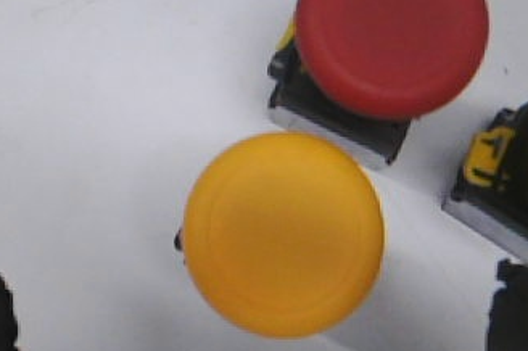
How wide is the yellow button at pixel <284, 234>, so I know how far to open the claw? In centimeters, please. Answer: 4
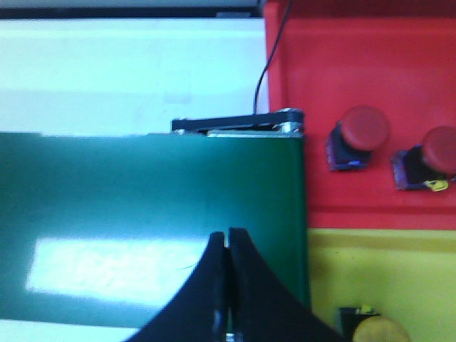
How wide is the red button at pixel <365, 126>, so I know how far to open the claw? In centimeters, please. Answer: 4
